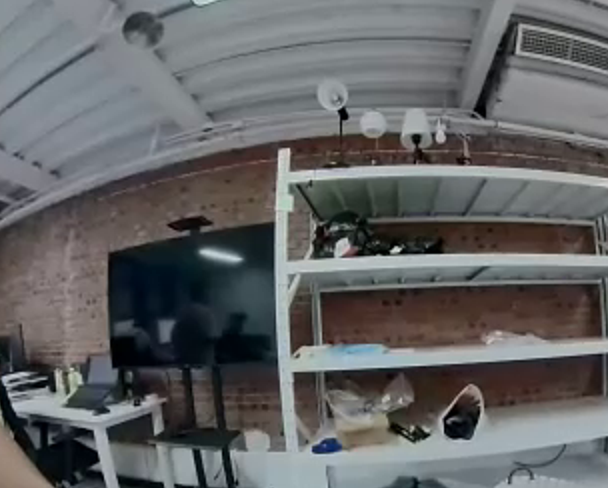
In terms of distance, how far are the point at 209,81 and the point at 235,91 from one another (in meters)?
0.202

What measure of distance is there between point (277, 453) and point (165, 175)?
2.276 metres

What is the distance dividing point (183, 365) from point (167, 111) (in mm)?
1798

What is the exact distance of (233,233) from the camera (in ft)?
5.677

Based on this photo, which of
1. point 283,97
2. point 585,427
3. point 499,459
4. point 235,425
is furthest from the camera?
point 283,97

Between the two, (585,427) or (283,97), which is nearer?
(585,427)

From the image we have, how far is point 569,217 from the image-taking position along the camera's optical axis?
61.64 inches

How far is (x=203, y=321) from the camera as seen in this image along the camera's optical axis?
1.672m

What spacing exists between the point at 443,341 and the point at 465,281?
408 millimetres

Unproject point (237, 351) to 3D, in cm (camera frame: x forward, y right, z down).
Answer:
(157.3, -36.9, 53.5)

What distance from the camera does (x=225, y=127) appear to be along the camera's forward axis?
2401 mm

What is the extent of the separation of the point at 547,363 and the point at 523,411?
41.7 cm

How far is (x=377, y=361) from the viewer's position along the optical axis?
1158 millimetres

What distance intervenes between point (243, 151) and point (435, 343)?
1.955 meters

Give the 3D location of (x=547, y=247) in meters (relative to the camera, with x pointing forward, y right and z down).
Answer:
(1.608, 1.565, -0.073)

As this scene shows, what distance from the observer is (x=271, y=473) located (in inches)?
69.73

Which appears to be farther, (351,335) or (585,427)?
(351,335)

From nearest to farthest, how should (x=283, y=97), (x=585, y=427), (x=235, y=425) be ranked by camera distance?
(x=585, y=427)
(x=235, y=425)
(x=283, y=97)

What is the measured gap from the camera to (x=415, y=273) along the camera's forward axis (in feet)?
4.671

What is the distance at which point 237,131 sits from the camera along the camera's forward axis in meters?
2.354

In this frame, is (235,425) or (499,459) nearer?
(499,459)

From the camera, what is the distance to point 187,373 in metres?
1.762

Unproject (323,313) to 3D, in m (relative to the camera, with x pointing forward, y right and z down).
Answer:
(1.934, 0.110, 0.433)
